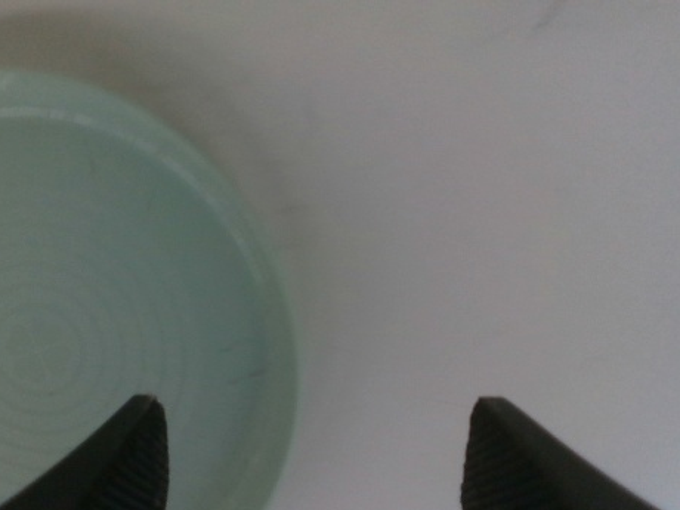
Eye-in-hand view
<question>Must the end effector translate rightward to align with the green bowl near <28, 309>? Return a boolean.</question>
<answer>false</answer>
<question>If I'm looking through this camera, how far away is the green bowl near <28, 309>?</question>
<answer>0.225 m</answer>
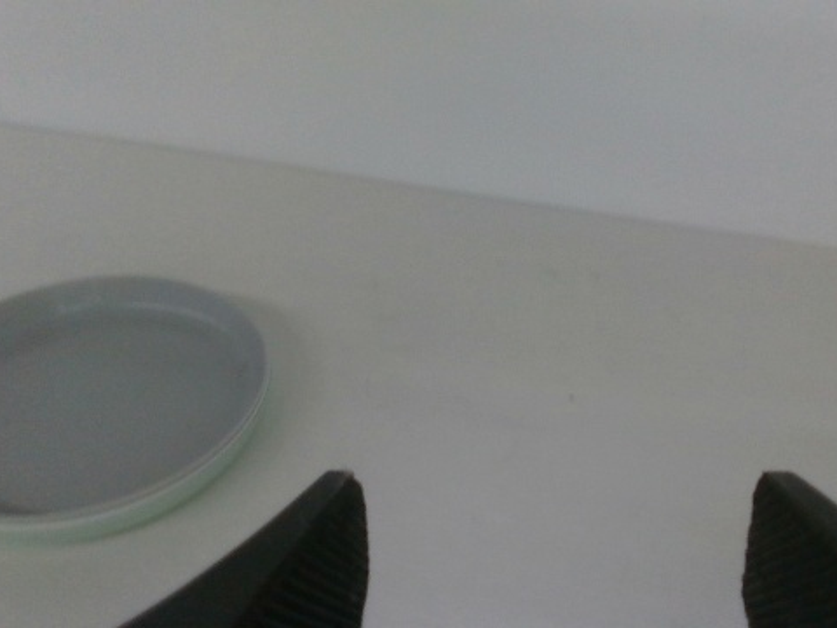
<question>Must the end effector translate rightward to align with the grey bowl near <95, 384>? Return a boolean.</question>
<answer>false</answer>
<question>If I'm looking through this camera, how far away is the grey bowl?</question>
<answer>0.447 m</answer>
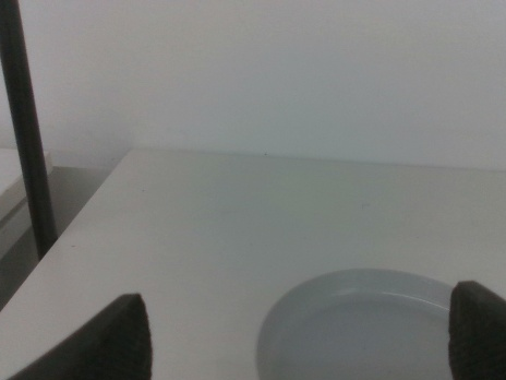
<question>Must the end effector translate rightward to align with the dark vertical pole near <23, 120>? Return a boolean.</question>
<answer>false</answer>
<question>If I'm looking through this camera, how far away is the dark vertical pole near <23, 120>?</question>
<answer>0.394 m</answer>
